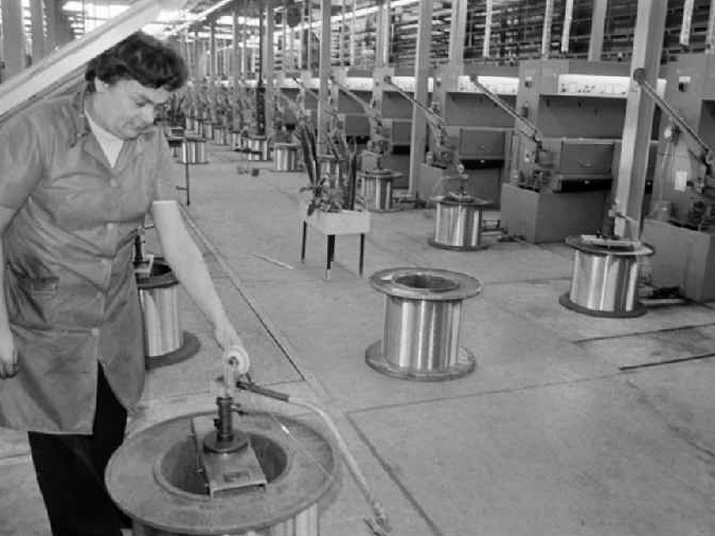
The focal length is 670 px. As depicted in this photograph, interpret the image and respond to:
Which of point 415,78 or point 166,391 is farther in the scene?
point 415,78

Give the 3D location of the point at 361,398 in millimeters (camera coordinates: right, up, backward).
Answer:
(21, -645, -3301)

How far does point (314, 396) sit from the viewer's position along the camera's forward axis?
3.29 meters

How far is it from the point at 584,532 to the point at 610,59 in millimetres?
7164

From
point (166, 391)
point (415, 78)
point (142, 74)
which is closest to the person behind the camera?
point (142, 74)

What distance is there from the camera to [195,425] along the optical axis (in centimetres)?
152

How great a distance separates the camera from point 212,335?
409 cm

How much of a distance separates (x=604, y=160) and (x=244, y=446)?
5.91 meters

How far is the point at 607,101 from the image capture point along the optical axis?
7.05m

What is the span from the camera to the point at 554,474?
106 inches

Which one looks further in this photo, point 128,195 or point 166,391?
point 166,391

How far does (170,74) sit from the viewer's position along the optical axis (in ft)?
5.10

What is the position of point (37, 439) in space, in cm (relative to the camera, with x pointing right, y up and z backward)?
(-85, -45, -179)

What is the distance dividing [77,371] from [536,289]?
13.6 feet

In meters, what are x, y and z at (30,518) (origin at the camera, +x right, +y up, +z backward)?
(-1.13, -0.86, -2.32)

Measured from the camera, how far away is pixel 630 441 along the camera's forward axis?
117 inches

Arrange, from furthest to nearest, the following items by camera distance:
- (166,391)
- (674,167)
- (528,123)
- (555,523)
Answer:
(528,123) > (674,167) > (166,391) > (555,523)

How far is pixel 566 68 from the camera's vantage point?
243 inches

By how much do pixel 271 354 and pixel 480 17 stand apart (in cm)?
877

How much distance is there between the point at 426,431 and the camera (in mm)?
2995

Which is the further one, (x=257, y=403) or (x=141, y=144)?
(x=257, y=403)

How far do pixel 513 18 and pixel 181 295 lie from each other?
718cm

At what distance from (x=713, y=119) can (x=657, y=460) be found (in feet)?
9.97
